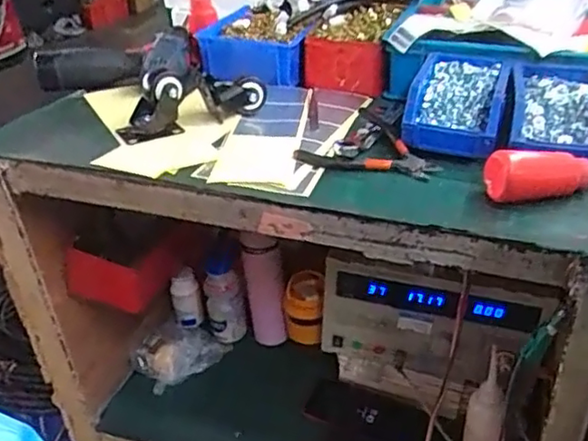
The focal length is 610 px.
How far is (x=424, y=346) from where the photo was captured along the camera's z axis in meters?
0.892

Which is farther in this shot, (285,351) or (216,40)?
(285,351)

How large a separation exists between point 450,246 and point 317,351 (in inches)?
19.85

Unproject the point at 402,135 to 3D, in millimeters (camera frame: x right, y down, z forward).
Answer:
(122, -96, 679)

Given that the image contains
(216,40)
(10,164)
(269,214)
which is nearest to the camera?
(269,214)

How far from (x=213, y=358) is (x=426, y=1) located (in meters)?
0.679

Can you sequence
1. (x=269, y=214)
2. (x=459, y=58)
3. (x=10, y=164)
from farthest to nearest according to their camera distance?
1. (x=459, y=58)
2. (x=10, y=164)
3. (x=269, y=214)

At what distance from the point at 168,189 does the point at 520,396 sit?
21.64 inches

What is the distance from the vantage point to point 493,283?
0.805 meters

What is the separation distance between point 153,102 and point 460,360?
1.826 ft

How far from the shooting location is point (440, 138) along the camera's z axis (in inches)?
26.03

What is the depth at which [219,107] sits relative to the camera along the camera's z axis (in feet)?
2.500

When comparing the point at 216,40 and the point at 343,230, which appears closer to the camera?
the point at 343,230

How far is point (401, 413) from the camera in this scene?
0.907m

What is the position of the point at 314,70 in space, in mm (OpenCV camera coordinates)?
(29, -214, 867)

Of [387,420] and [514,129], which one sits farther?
[387,420]

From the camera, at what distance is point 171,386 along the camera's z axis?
3.309ft

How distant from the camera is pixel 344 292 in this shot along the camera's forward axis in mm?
899

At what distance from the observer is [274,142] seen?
2.307ft

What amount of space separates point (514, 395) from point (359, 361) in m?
0.239

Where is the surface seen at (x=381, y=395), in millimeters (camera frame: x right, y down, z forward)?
(137, 272, 939)

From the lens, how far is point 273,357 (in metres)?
1.036

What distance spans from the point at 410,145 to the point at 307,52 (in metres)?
0.263
